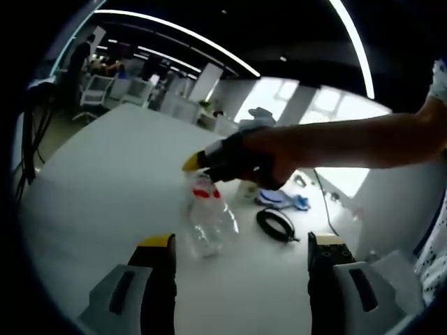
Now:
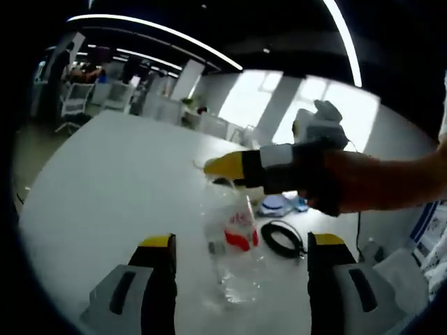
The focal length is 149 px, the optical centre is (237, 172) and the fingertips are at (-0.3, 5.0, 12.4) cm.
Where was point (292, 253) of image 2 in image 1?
[283, 237]
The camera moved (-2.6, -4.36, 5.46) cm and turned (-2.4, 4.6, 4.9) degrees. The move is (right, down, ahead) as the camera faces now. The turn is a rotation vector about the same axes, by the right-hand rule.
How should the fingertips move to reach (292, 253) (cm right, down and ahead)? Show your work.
Same point in image 1: (283, 237)
Lens distortion: too large to triangulate
Estimated depth ≈ 25.5 cm
Right of the camera ≈ 11.2 cm
Down from the camera ≈ 16.6 cm
From the fingertips = (right, down, depth) - fingertips = (11.2, 16.6, 25.5) - (-0.3, 5.0, 12.4) = (11.5, 11.6, 13.1) cm
Between the fingers? no
